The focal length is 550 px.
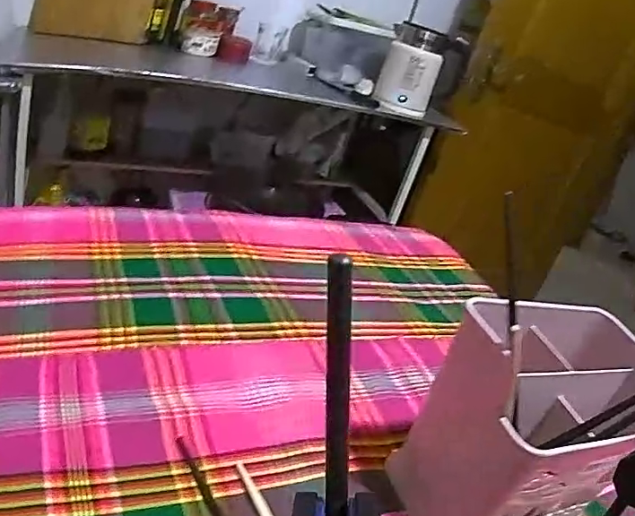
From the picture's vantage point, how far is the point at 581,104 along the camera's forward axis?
5.648 feet

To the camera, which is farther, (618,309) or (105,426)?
(618,309)

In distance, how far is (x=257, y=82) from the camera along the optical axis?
126.5cm

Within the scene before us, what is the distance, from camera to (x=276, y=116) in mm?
1625

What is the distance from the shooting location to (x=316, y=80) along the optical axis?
1.481m

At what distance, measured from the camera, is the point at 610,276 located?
3.166 meters

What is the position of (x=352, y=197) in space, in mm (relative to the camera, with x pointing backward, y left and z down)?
(-1786, -113, -198)

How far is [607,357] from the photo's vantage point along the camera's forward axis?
365mm

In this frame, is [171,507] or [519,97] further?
[519,97]

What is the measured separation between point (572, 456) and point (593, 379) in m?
0.076

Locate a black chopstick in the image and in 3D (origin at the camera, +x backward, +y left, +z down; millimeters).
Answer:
[336,366], at (-109, -4, 22)

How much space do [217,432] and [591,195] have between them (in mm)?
2078

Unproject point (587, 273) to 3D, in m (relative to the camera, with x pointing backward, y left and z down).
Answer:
(-3.022, -1.605, 0.042)

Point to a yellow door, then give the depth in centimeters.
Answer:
(578,36), 155.1 centimeters

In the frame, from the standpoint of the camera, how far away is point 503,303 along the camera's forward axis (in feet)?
1.080

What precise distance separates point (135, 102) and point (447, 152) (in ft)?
2.989

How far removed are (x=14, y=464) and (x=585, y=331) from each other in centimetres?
39.8

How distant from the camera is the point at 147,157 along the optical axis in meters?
1.522

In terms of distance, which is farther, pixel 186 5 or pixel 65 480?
pixel 186 5
